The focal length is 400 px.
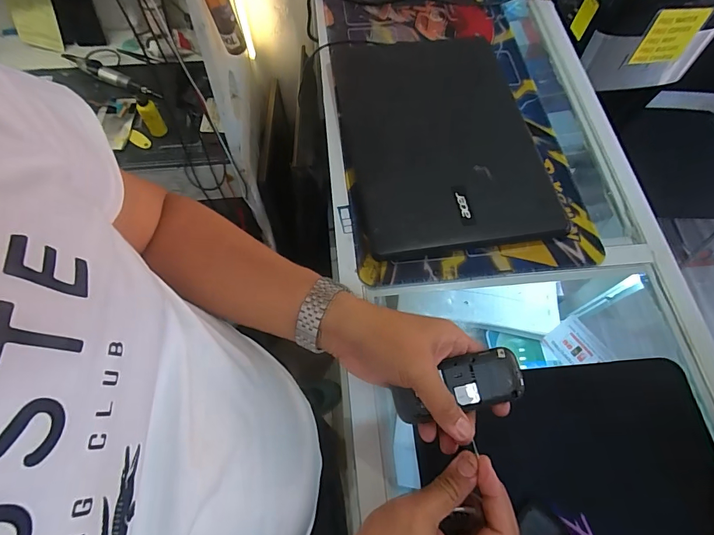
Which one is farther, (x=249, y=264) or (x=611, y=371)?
(x=611, y=371)

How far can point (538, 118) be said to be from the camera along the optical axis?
576mm

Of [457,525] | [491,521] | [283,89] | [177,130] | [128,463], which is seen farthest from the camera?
[283,89]

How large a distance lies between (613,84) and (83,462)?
48.49 inches

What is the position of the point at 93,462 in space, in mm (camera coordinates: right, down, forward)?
(-125, 92, 189)

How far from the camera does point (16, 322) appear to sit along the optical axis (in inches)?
6.36

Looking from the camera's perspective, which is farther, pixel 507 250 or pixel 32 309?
pixel 507 250

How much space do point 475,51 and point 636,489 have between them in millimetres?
577

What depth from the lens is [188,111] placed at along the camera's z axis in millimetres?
914

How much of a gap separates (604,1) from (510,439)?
94.6cm

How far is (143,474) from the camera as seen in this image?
219mm

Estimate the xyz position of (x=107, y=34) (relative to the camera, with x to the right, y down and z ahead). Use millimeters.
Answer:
(-655, -612, 1047)

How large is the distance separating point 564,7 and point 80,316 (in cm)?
86.0

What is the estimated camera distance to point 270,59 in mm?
1164

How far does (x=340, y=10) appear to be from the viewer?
648 mm

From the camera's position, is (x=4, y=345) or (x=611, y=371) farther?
(x=611, y=371)

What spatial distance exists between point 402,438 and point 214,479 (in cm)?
36.4

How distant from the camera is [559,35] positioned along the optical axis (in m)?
0.692

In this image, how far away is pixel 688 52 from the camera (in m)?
0.924

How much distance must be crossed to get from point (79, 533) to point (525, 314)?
60.7cm

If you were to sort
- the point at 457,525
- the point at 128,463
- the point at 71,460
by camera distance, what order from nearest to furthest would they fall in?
the point at 71,460
the point at 128,463
the point at 457,525

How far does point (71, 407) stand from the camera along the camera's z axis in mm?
180

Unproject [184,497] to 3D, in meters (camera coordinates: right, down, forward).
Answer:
(-0.102, 0.137, 0.237)
